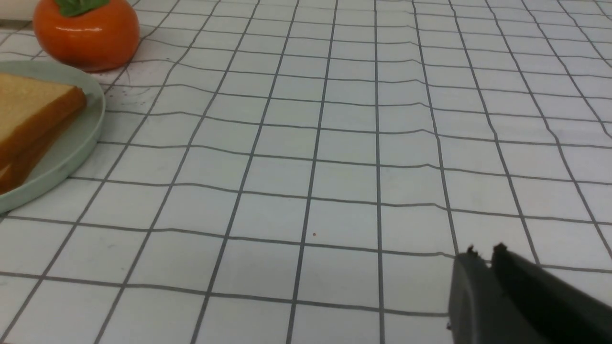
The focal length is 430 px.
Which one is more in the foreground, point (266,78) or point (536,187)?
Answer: point (536,187)
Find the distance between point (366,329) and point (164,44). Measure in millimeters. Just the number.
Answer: 365
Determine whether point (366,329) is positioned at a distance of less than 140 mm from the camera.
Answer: no
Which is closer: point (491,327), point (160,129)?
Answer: point (491,327)
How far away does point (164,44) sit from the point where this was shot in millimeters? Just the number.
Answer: 455
